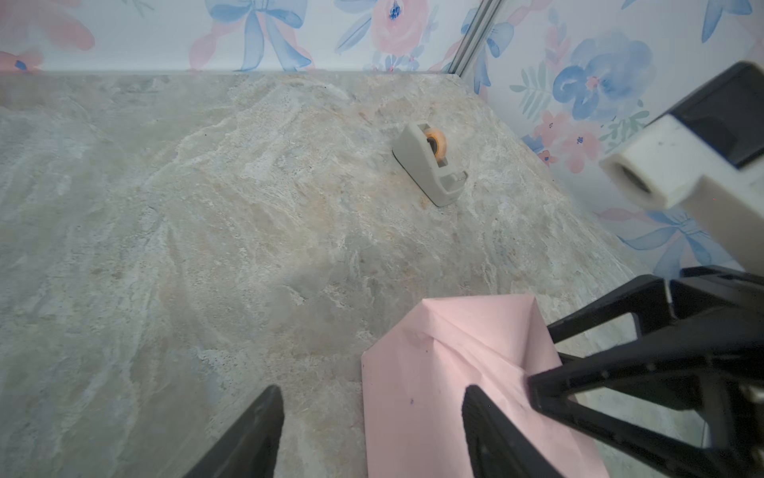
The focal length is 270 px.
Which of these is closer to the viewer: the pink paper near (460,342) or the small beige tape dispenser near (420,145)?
pink paper
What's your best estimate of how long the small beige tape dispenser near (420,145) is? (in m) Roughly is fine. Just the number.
0.12
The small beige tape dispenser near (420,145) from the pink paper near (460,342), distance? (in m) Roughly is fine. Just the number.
0.30
